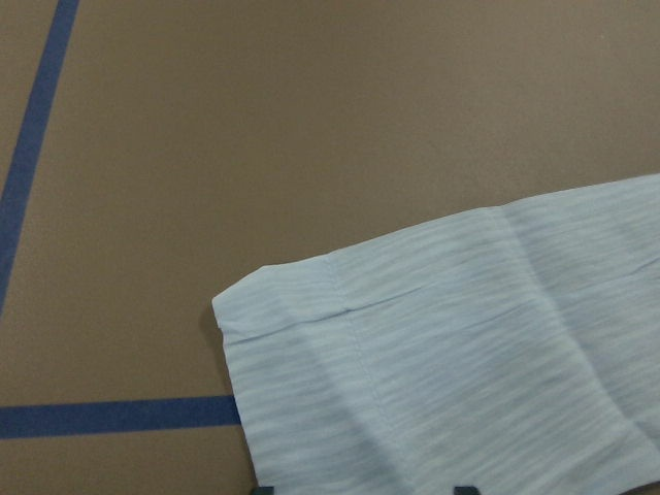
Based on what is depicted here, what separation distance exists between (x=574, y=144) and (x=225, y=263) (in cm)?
19.4

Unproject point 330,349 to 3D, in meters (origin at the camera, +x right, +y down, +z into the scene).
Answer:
(0.000, 0.037, 0.179)

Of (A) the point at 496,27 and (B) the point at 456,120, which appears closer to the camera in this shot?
(B) the point at 456,120

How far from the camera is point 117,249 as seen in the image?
0.186 m

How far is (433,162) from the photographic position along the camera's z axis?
0.766ft

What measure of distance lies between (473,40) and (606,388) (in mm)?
205

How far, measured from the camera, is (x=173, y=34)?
0.247 m

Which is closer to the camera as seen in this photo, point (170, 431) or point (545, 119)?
point (170, 431)

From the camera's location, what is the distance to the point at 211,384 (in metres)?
0.167

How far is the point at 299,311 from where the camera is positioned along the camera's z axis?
18.4cm

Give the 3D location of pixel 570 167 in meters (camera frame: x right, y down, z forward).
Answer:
(0.124, -0.043, 0.247)

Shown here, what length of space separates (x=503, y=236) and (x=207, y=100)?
0.153 m

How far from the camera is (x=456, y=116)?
0.252m

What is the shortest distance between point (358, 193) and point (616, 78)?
0.193 metres

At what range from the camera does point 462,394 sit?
0.179m

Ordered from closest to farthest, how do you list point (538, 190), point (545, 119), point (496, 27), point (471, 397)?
point (471, 397), point (538, 190), point (545, 119), point (496, 27)

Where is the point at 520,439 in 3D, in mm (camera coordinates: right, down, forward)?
(69, 69, 174)

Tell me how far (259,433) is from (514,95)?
22.2cm

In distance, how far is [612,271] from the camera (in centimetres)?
21.9

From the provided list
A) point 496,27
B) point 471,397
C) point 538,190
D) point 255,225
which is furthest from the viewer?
point 496,27

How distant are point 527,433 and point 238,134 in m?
0.173

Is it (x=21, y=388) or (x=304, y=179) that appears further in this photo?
(x=304, y=179)

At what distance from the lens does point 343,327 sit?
0.604ft
